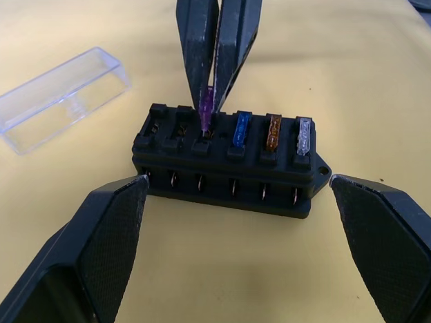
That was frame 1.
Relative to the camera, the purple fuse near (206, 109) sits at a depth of 5.1 inches.
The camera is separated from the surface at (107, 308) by 2.6 inches.
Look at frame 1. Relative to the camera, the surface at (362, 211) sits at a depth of 3.2 inches.
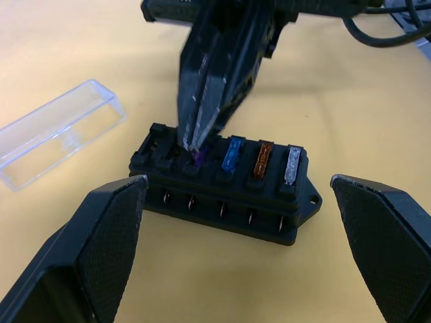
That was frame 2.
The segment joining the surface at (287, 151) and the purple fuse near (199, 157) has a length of 1.9 inches.
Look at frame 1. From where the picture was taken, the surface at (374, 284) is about 3.0 inches away.
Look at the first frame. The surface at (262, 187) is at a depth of 5.6 inches.
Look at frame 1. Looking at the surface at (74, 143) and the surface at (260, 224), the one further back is the surface at (74, 143).
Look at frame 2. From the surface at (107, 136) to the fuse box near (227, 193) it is 4.2 inches.
